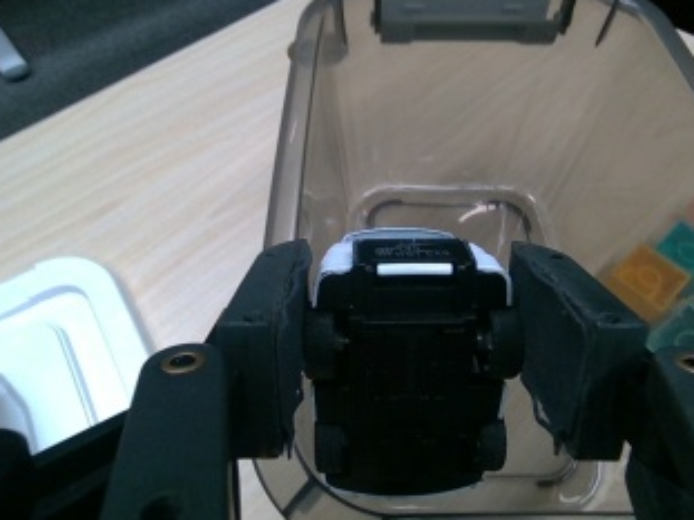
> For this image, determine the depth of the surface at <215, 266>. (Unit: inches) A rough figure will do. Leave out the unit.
12
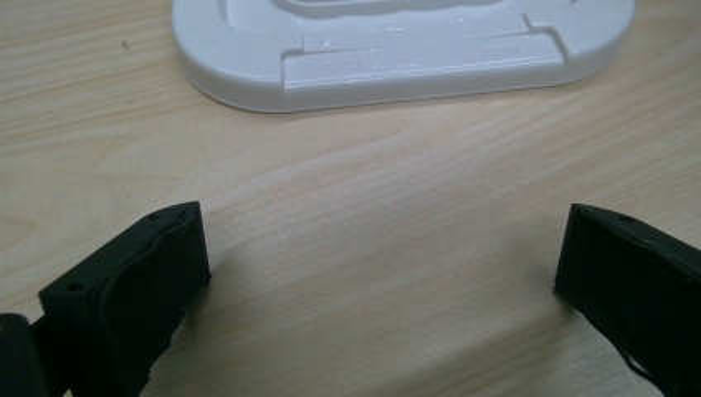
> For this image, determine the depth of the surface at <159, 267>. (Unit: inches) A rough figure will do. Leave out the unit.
3
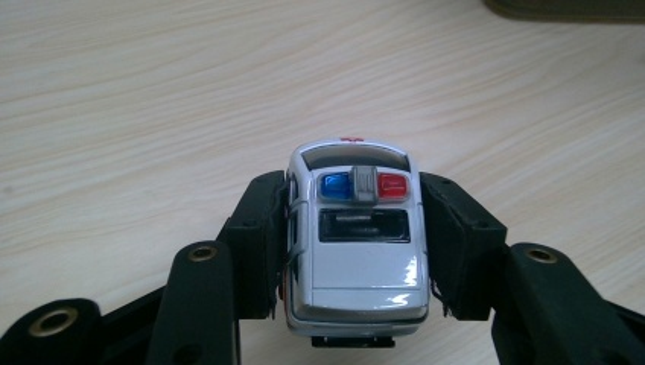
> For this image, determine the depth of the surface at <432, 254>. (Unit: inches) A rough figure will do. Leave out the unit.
3
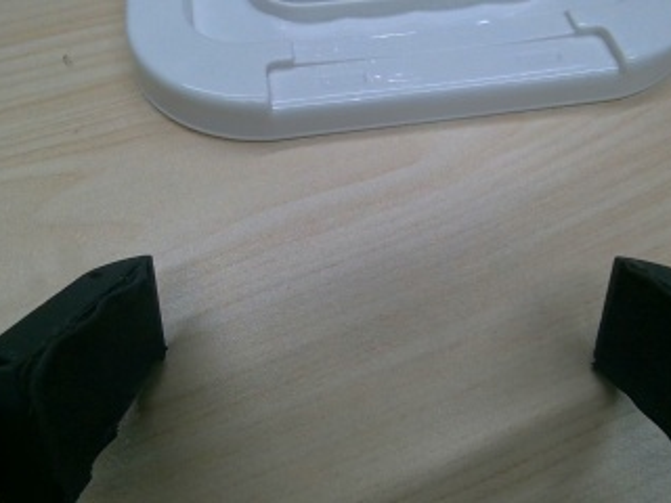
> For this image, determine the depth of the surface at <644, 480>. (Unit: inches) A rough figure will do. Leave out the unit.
3
